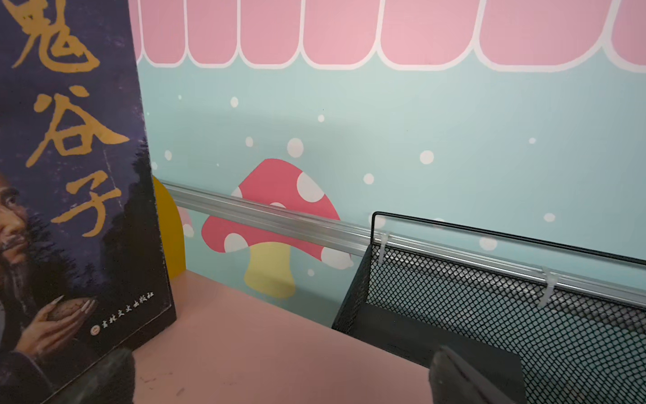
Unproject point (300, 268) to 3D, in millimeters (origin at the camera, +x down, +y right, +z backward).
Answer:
(103, -42, -507)

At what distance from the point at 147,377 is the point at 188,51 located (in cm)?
46.4

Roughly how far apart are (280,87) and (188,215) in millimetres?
305

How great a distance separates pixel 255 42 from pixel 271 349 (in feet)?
1.294

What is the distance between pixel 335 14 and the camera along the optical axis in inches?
15.57

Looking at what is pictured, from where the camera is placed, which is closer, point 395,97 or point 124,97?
point 124,97

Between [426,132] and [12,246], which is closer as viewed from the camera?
[12,246]

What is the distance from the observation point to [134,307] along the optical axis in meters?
0.191

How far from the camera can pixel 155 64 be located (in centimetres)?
50.8

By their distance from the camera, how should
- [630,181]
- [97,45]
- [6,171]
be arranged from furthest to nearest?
[630,181]
[97,45]
[6,171]

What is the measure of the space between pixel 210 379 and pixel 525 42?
417 mm

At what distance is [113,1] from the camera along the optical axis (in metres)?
0.149

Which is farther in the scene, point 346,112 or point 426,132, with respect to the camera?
point 346,112

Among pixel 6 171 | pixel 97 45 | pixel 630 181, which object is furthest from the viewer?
pixel 630 181

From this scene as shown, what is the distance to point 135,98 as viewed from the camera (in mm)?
168

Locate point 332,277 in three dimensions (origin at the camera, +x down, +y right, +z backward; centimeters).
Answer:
(11.1, 1.0, -49.0)

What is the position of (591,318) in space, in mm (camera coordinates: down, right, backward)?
(110, 266, -348)

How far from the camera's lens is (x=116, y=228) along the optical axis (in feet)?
0.562

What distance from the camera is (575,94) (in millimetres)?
339

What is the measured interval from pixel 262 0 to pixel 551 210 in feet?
1.438

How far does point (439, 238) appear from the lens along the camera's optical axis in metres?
0.408

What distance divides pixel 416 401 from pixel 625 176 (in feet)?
0.991

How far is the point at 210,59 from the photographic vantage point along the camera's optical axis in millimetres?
471
